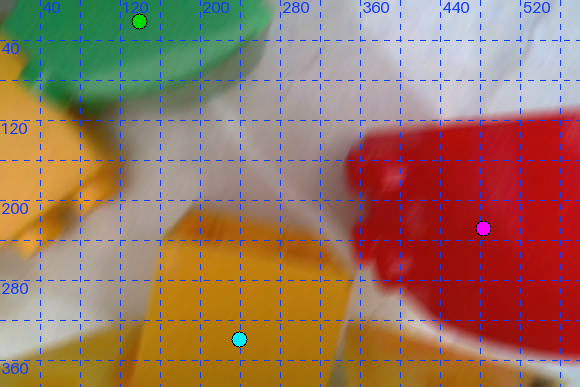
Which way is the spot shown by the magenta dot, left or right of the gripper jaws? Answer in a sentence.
To reach the spot shown by the magenta dot, the hand has to go right.
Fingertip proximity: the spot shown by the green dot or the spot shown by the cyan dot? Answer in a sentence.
Between the spot shown by the green dot and the spot shown by the cyan dot, my fingertips are closest to the spot shown by the cyan dot.
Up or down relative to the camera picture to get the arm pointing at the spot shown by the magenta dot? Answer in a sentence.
To be aimed dead at the spot shown by the magenta dot, I should move in my camera view up.
